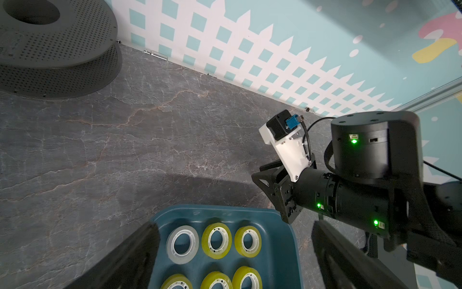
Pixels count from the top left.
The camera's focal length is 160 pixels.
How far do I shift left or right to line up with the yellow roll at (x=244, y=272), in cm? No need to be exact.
right by 2 cm
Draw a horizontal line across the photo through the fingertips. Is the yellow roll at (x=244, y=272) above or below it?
below
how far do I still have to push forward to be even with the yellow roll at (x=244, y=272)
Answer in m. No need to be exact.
0.08 m
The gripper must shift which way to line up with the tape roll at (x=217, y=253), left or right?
left
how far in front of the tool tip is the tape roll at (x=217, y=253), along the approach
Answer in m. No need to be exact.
0.09 m
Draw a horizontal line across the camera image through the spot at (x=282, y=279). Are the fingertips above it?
yes
